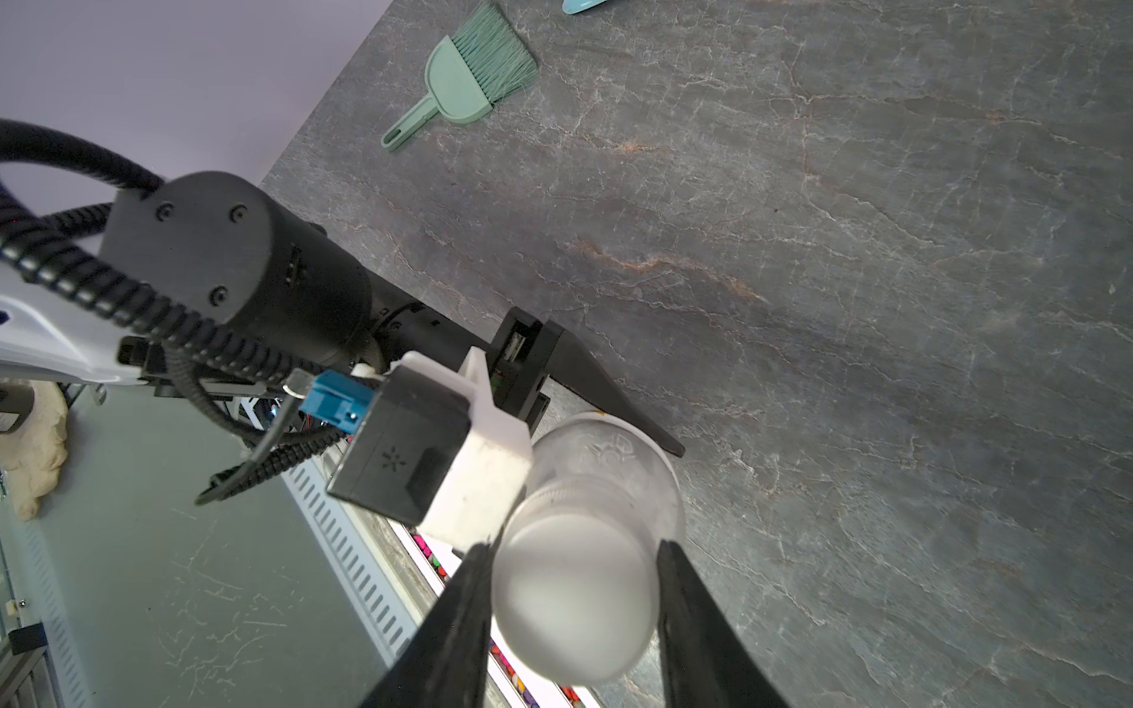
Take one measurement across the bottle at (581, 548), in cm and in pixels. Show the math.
Physical size ≈ 3.5 cm
Edge pixels: (507, 524), (656, 572)
Size in pixels = √((656 - 507)² + (572 - 524)²) = 157 px
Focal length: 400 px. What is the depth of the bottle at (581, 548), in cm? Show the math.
Distance = focal length · physical size / size in pixels = 400 · 3.5 / 157 = 8.9 cm
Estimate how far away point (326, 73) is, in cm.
53.0
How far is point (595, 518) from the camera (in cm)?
8.7
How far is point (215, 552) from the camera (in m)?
0.433
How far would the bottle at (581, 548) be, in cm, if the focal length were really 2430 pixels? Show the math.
Distance = focal length · physical size / size in pixels = 2430 · 3.5 / 157 = 54.2 cm
